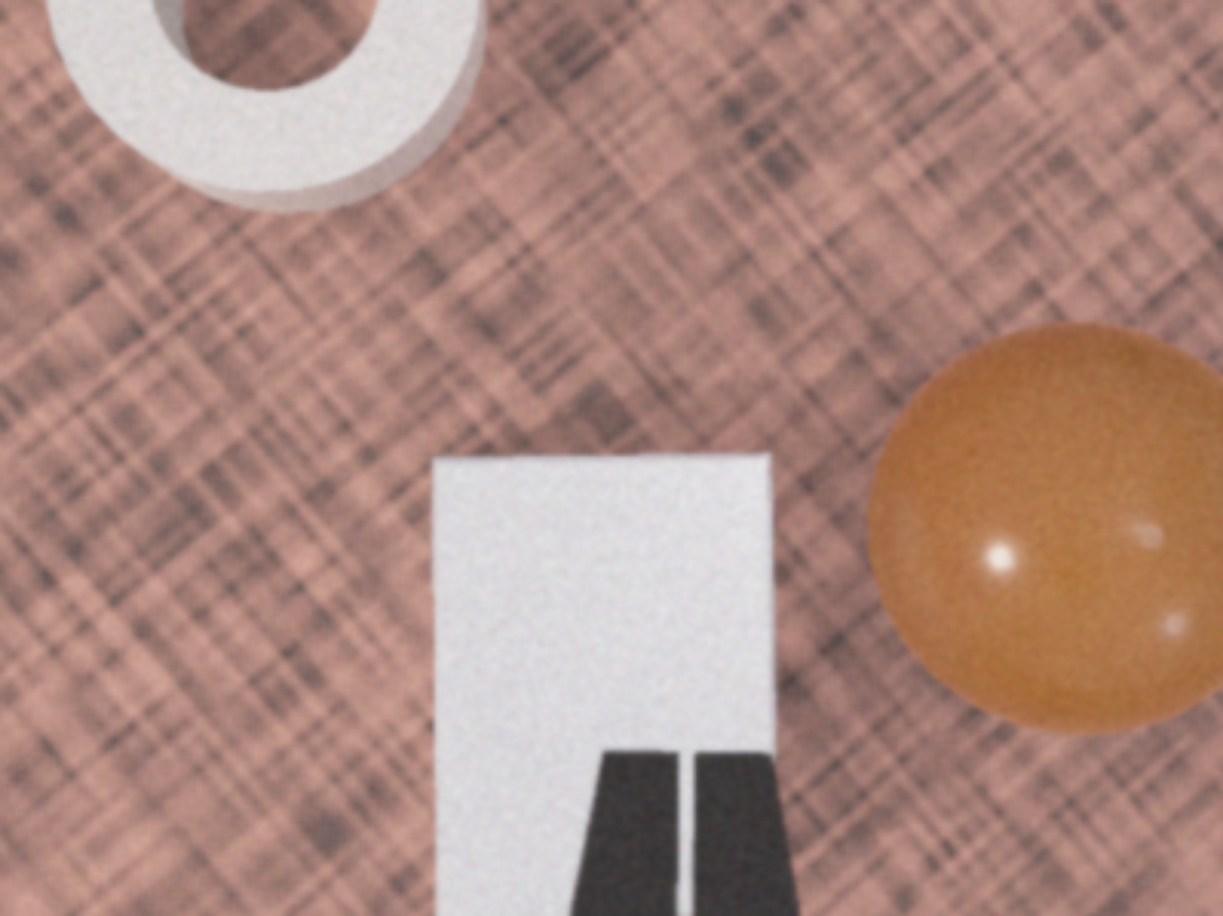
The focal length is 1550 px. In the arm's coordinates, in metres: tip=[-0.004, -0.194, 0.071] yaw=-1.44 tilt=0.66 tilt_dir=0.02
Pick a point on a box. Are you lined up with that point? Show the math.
Box: pixel (586, 654)
Going straight down, the gripper lands at: (625, 632)
Gap right in the picture ≈ -0.004 m
Gap up in the picture ≈ -0.002 m
Picture right, in the arm's axes = (cos(yaw), sin(yaw)) = (cos(-1.44), sin(-1.44)) = (0.130, -0.991)
Picture up, in the arm's axes = (-sin(yaw), cos(yaw)) = (0.991, 0.130)
Move = gap right × picture right + gap up × picture up = -0.004 × (0.130, -0.991) + (-0.002) × (0.991, 0.130) = (-0.003, 0.004) m
New position = tip + move = (-0.004, -0.194) + (-0.003, 0.004) = (-0.007, -0.190) m
Distance to move = √((-0.003)² + 0.004²) = 0.005 m
Lined up (within 0.02 m)? 0.005 < 0.02, so yes
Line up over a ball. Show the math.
Ball: pixel (1080, 528)
Going straight down, the gripper lands at: (625, 632)
Gap right in the picture ≈ 0.054 m
Gap up in the picture ≈ 0.016 m
Picture right, in the arm's axes = (cos(yaw), sin(yaw)) = (cos(-1.44), sin(-1.44)) = (0.130, -0.991)
Picture up, in the arm's axes = (-sin(yaw), cos(yaw)) = (0.991, 0.130)
Move = gap right × picture right + gap up × picture up = 0.054 × (0.130, -0.991) + 0.016 × (0.991, 0.130) = (0.023, -0.051) m
New position = tip + move = (-0.004, -0.194) + (0.023, -0.051) = (0.019, -0.245) m
Distance to move = √(0.023² + (-0.051)²) = 0.056 m
Lined up already (within 0.02 m)? 0.056 ≥ 0.02, so no
